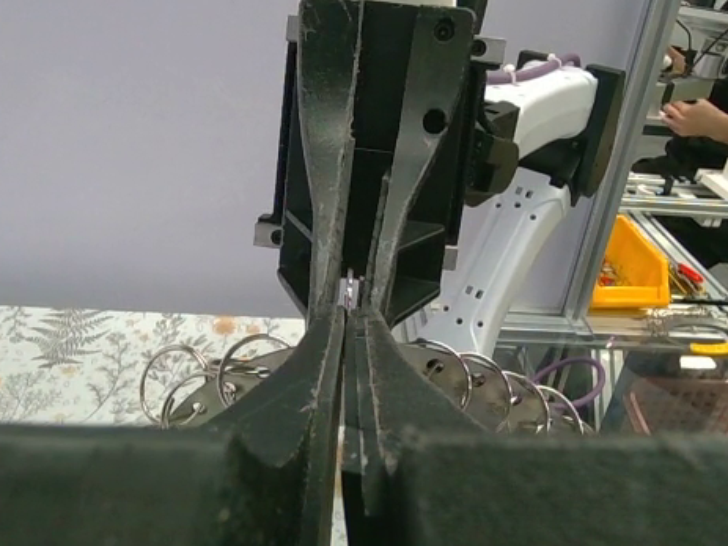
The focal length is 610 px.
Given point (297, 282) and point (151, 145), the farther one from the lens is point (151, 145).
Of point (700, 362) and point (319, 189), the more remote from the camera is point (700, 362).
The distance separating point (297, 282) and point (151, 145) is roughly 0.620 m.
The actual distance between point (150, 104) and point (596, 285) is close to 0.663 m.
The z-distance from the camera to point (596, 285) is 0.899 m.
